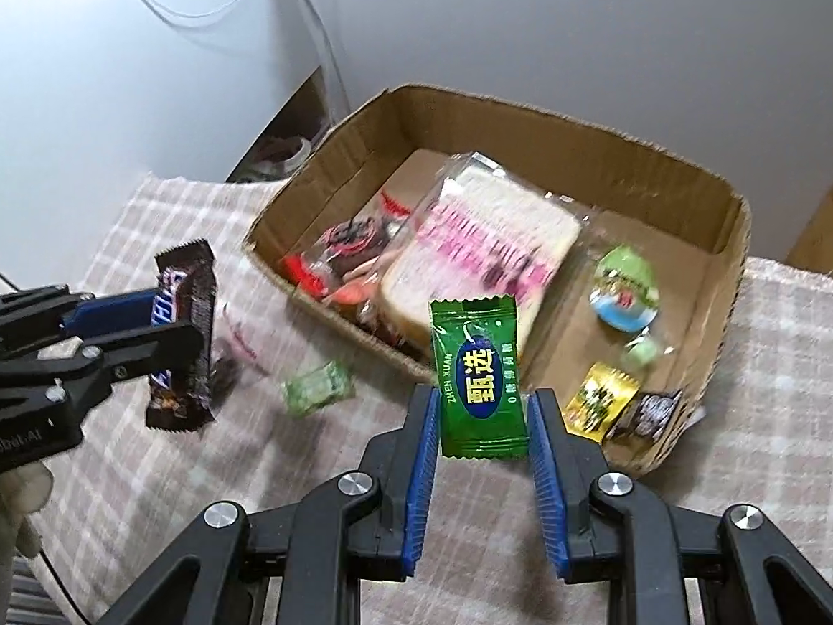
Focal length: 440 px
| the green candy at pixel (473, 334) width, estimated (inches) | 0.9 |
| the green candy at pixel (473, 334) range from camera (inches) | 4.9 |
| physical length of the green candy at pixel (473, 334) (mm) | 45 |
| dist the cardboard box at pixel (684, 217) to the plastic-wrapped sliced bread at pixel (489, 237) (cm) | 12.4 |
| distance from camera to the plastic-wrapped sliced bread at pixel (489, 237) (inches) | 9.2 |
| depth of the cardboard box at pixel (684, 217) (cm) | 25.0 |
